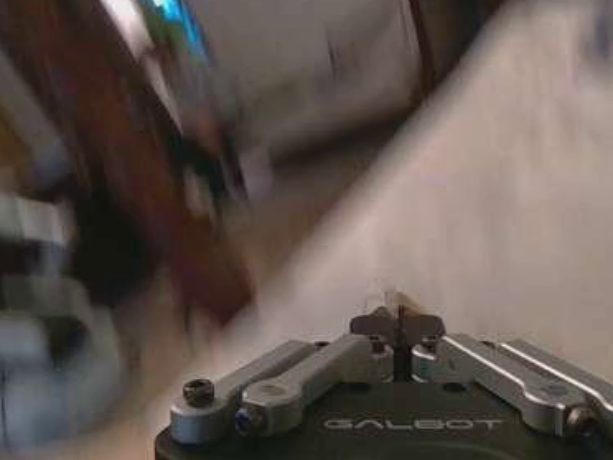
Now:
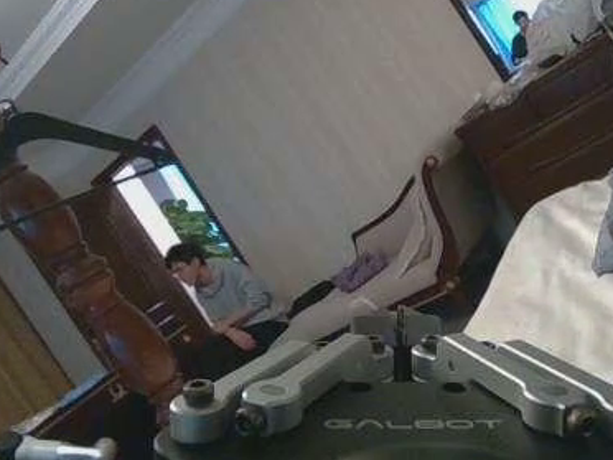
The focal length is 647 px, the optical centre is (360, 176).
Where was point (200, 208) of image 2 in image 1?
[176, 9]
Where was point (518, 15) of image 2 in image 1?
out of view
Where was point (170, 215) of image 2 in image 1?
[145, 14]
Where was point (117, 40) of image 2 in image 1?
out of view
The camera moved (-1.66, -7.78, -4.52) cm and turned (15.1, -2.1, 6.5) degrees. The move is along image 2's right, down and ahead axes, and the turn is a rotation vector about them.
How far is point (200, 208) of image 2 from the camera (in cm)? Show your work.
In image 1: (176, 9)
Lens distortion: small
With the camera's turn undone = (176, 9) rotated by (-15.1, 2.1, -6.5) degrees = (199, 203)
Shift in y = 203 - 208 = -5 px, too small to triangulate
Depth by eye ≈ 497.1 cm
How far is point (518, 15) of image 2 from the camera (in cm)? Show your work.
In image 1: out of view, so can't triangulate
Depth by eye ≈ 348.4 cm
